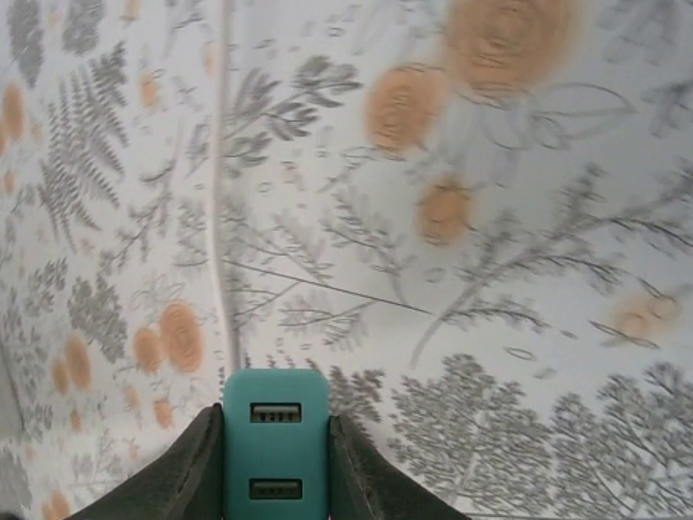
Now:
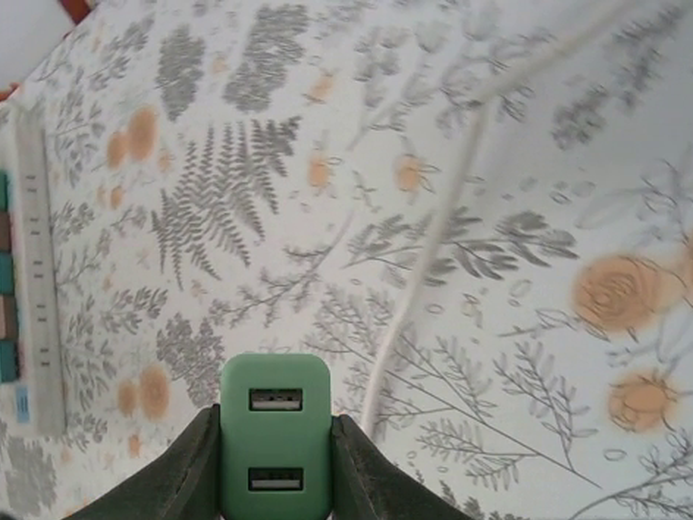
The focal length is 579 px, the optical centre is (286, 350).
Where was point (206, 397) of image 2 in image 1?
[116, 350]
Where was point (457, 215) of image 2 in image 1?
[259, 85]
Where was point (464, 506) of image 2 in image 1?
[330, 377]
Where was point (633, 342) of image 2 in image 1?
[424, 153]
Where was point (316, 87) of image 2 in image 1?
[128, 5]
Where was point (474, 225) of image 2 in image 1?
[275, 89]
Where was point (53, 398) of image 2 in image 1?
[4, 398]
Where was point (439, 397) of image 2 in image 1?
[287, 274]
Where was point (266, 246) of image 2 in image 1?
[127, 181]
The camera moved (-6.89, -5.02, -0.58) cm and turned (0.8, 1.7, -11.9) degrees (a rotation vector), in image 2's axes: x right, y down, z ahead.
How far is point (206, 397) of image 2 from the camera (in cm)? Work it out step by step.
Match in image 1: (116, 350)
Lens distortion: small
Without the rotation = (116, 350) rotated by (-0.8, -1.7, 11.9) degrees = (100, 321)
Disparity in x = 100 - 206 = -106 px
Pixels from centre = 100 - 286 = -186 px
Depth = (focal length · move right - pixels from centre · move ahead) / disparity = (579 · (-6.89) - (-186) · (-0.58)) / (-106) = (-3989.31 - 107.88) / (-106) = -4097.19 / (-106) = 38.7 cm
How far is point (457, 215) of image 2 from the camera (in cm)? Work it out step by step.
Match in image 1: (259, 85)
Lens distortion: small
Without the rotation = (259, 85) rotated by (-0.8, -1.7, 11.9) degrees = (296, 93)
Disparity in x = 296 - 457 = -161 px
Pixels from centre = 296 - 286 = 10 px
Depth = (focal length · move right - pixels from centre · move ahead) / disparity = (579 · (-6.89) - 10 · (-0.58)) / (-161) = (-3989.31 - (-5.8)) / (-161) = -3983.51 / (-161) = 24.7 cm
